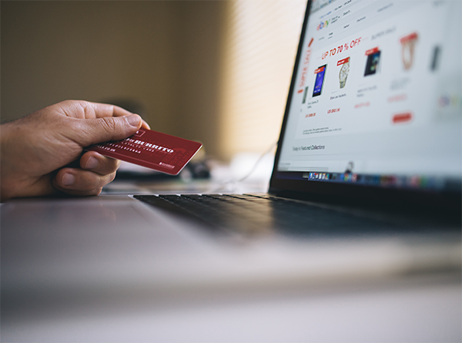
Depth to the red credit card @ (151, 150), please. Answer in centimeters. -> 27.8 cm
